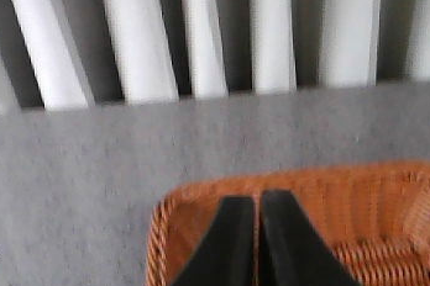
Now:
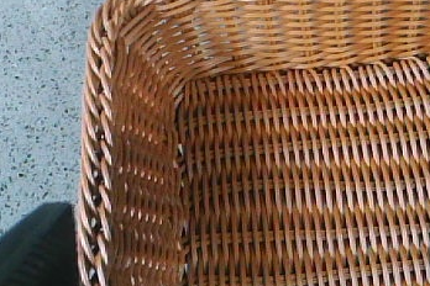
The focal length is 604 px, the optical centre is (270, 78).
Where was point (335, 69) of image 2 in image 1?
hidden
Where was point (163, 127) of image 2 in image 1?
hidden
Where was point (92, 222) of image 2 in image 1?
out of view
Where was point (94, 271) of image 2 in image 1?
out of view
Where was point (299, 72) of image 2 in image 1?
hidden
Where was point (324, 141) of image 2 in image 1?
out of view
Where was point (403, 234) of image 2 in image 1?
out of view
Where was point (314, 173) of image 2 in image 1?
out of view
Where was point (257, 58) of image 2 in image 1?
hidden
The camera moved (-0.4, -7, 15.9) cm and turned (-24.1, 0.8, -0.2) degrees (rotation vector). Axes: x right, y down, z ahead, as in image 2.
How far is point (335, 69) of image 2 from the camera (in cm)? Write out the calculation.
Match in image 1: hidden, so can't triangulate
Depth ≈ 36.1 cm
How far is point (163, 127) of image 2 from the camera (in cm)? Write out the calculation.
Match in image 1: hidden, so can't triangulate
Depth ≈ 33.3 cm
